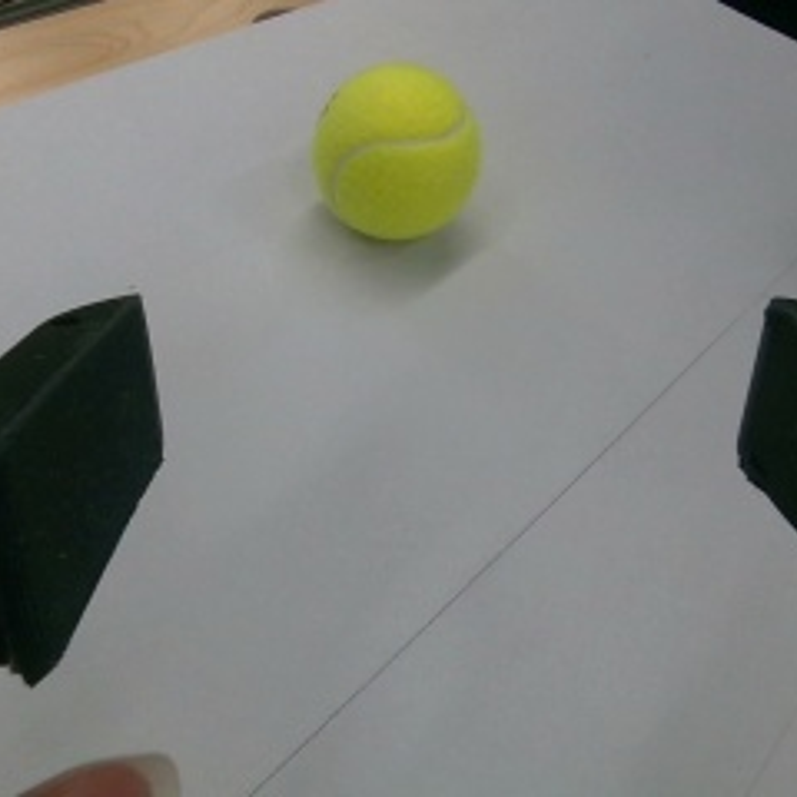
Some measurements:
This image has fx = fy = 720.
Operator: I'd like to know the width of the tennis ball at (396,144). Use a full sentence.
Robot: Width-wise, the tennis ball at (396,144) comes in at 62 mm.
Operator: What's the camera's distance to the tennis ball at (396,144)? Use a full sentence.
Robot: The distance from the camera to the tennis ball at (396,144) is 258 mm.
